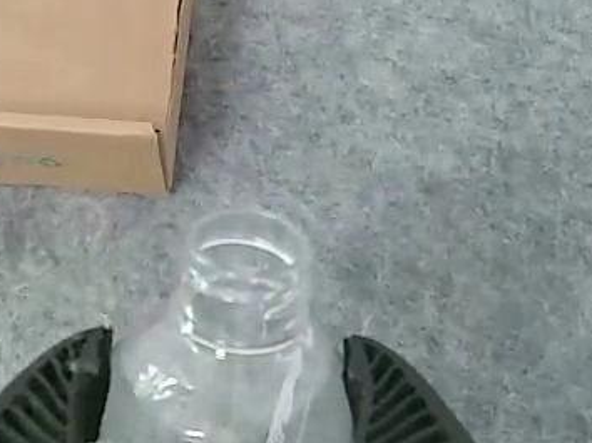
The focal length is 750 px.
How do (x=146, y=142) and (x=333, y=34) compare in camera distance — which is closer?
(x=146, y=142)

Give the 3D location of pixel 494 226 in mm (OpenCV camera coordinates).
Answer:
(74, 2, 287)

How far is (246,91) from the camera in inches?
11.82

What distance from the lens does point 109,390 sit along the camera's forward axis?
0.126 metres

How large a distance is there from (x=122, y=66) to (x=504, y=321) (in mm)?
175

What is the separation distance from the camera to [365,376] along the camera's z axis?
0.123 meters

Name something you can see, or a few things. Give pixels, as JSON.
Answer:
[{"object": "uncapped bottle", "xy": [228, 407]}]

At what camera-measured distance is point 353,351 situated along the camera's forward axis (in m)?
0.130

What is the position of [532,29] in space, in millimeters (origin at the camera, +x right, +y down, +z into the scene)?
(97, -79, 318)

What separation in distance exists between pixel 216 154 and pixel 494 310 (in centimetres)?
11.8

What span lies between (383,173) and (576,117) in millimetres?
81

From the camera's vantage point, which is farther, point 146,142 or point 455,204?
point 455,204

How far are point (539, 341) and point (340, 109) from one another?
115mm

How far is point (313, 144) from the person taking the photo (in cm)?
29.4

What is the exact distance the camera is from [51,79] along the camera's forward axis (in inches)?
11.57

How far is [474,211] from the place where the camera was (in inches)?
11.38

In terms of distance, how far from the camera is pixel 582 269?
28.4 centimetres
